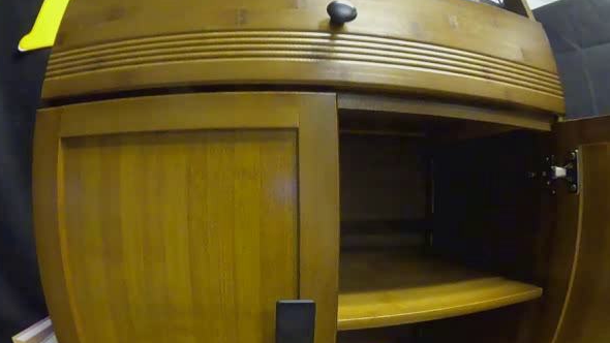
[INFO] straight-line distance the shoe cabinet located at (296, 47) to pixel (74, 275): 0.306 meters.
